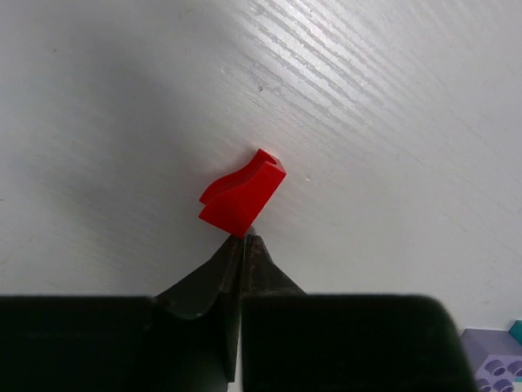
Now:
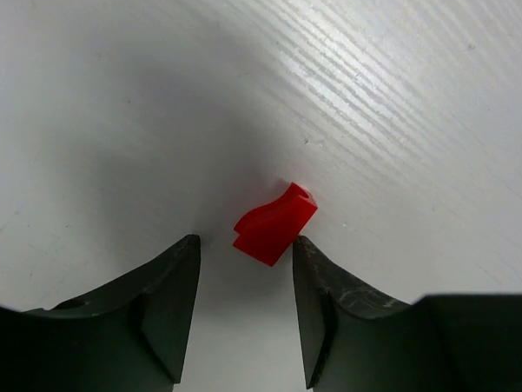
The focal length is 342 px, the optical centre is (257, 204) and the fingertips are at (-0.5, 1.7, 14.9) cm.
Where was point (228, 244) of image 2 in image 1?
[194, 214]
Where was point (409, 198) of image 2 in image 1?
[373, 147]
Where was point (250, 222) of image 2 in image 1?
[216, 192]
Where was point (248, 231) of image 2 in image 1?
[214, 202]
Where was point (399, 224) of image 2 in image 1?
[363, 175]
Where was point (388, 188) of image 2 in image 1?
[351, 137]
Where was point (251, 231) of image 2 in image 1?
[217, 202]
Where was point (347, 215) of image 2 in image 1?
[310, 168]
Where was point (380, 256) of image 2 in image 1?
[346, 210]
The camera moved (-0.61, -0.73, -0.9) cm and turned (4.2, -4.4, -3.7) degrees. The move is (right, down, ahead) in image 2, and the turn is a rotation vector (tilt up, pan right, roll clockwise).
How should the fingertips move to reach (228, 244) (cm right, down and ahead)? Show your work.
Same point in image 1: (194, 214)
Lens distortion: small
Corrected for the turn = (194, 214) rotated by (-4.2, 4.4, 3.7) degrees = (219, 236)
Parallax in x = 219 - 228 = -9 px, too small to triangulate
Depth ≈ 15.2 cm
Right of the camera = (x - centre x) * depth / focal length = (228 - 257) * 15.2 / 342 = -1.3 cm
Down from the camera = (y - centre y) * depth / focal length = (244 - 204) * 15.2 / 342 = 1.8 cm
From the fingertips = (right, down, depth) - fingertips = (-1.3, 1.8, 15.2) - (-0.5, 1.7, 14.9) = (-0.8, 0.1, 0.3) cm
Would the fingertips close on that exact spot? yes
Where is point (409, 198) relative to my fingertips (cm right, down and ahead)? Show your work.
Same point in image 1: (373, 147)
Lens distortion: small
Corrected for the turn = (373, 147) rotated by (-4.2, 4.4, 3.7) degrees = (405, 180)
Parallax in y = 180 - 198 = -18 px
Pixels from centre = 180 - 204 = -24 px
Depth = (focal length * move down - pixels from centre * move ahead) / parallax = (342 * (-0.73) - (-24) * (-0.9)) / (-18) = (-249.66 - 21.6) / (-18) = -271.26 / (-18) = 15.1 cm
Right of the camera = (x - centre x) * depth / focal length = (409 - 257) * 15.1 / 342 = 6.7 cm
Down from the camera = (y - centre y) * depth / focal length = (198 - 204) * 15.1 / 342 = -0.3 cm
From the fingertips = (right, down, depth) - fingertips = (6.7, -0.3, 15.1) - (-0.5, 1.7, 14.9) = (7.2, -2.0, 0.2) cm
Would the fingertips close on that exact spot? no
